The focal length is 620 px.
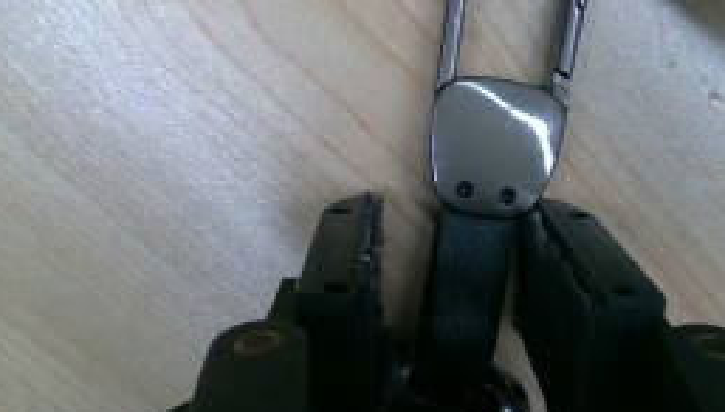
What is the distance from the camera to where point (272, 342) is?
0.068 metres

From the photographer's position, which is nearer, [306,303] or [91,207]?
[306,303]

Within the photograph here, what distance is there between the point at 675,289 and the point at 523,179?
0.146 feet

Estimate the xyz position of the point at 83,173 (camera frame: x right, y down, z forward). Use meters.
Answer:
(-0.047, -0.005, 0.107)

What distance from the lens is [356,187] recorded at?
0.105 m

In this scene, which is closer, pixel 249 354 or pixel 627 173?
pixel 249 354

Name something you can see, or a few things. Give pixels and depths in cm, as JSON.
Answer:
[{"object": "shiny metal plate", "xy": [495, 148], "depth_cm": 8.4}, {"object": "grey metal snap clip", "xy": [512, 7], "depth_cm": 9.8}, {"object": "black strap", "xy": [464, 297], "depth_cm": 8.7}]

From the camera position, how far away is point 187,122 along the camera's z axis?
0.343ft

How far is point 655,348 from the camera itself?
0.066m

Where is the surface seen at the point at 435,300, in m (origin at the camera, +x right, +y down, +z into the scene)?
(0.011, 0.014, 0.088)

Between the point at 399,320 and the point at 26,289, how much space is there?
2.64 inches

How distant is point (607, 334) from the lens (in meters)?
0.068

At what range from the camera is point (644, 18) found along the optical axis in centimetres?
9.7

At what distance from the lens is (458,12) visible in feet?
0.315

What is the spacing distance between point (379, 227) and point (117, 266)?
0.157ft

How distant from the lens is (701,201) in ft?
0.337

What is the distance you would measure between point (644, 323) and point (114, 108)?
3.43 inches

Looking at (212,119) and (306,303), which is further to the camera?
(212,119)
